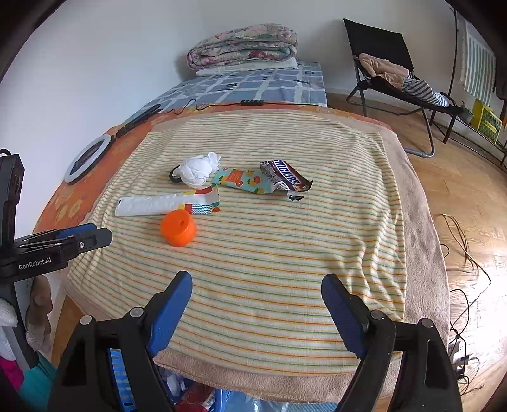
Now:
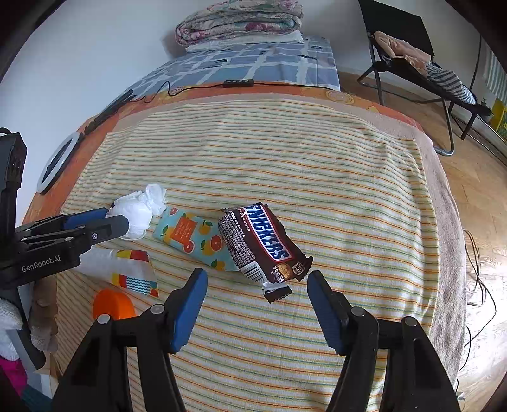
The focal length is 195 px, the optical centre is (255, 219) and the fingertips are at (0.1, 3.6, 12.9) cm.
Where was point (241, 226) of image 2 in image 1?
[272, 167]
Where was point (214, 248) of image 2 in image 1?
[256, 182]
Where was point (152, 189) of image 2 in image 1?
[212, 155]
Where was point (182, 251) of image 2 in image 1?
[234, 186]
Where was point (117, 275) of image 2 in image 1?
[183, 205]
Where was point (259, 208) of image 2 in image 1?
[280, 161]
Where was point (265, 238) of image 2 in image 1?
[285, 174]
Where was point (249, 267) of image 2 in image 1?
[279, 183]
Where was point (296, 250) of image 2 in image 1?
[303, 180]
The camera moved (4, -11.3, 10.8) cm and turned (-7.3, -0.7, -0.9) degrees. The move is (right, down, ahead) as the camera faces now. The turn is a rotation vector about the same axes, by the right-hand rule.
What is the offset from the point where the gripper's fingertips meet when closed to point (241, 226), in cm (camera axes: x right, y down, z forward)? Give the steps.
In image 1: (272, 167)
Lens distortion: small
With the camera's turn undone = (272, 167) rotated by (7.3, 0.7, 0.9) degrees = (276, 140)
Parallax in y = 140 − 226 = -86 px
Pixels from centre = 140 − 219 = -79 px
Depth = (focal length × move down − pixels from centre × move ahead) ÷ parallax = (195 × (-11.3) − (-79) × 10.8) ÷ (-86) = (-2203.5 − (-853.2)) ÷ (-86) = -1350.3 ÷ (-86) = 15.7 cm
Right of the camera = (x − centre x) × depth ÷ focal length = (241 − 255) × 15.7 ÷ 195 = -1.1 cm
Down from the camera = (y − centre y) × depth ÷ focal length = (226 − 219) × 15.7 ÷ 195 = 0.6 cm
Offset = (right, down, depth) − fingertips = (-1.1, 0.6, 15.7) − (0.1, 3.6, 12.9) = (-1.2, -3.0, 2.8) cm
Between the fingers? no
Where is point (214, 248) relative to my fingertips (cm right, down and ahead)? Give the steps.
In image 1: (256, 182)
Lens distortion: small
With the camera's turn undone = (256, 182) rotated by (7.3, 0.7, 0.9) degrees = (259, 156)
Parallax in y = 156 − 248 = -92 px
Pixels from centre = 156 − 219 = -63 px
Depth = (focal length × move down − pixels from centre × move ahead) ÷ parallax = (195 × (-11.3) − (-63) × 10.8) ÷ (-92) = (-2203.5 − (-680.4)) ÷ (-92) = -1523.1 ÷ (-92) = 16.6 cm
Right of the camera = (x − centre x) × depth ÷ focal length = (214 − 255) × 16.6 ÷ 195 = -3.5 cm
Down from the camera = (y − centre y) × depth ÷ focal length = (248 − 219) × 16.6 ÷ 195 = 2.5 cm
Offset = (right, down, depth) − fingertips = (-3.5, 2.5, 16.6) − (0.1, 3.6, 12.9) = (-3.6, -1.1, 3.7) cm
Between the fingers? no
